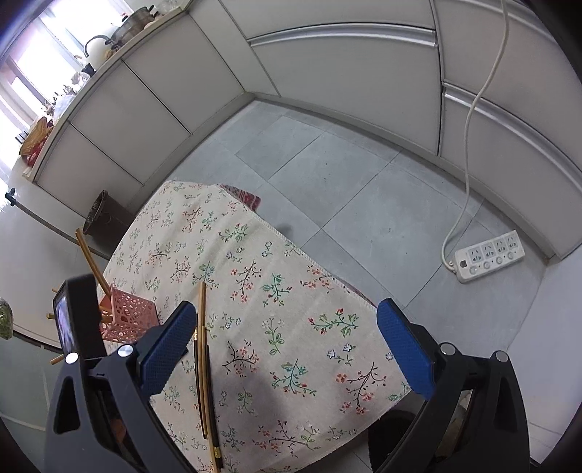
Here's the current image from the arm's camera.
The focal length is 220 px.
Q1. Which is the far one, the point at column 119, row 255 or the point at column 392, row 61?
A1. The point at column 119, row 255

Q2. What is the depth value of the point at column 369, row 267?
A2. 500 mm

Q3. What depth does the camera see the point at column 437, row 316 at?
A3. 385 mm

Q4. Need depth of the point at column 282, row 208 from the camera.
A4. 689 mm

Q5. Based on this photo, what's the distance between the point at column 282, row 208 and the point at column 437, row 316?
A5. 526 mm

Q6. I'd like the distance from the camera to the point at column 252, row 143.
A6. 927 mm

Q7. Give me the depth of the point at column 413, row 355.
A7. 69 mm

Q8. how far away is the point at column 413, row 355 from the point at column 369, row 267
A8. 455 mm

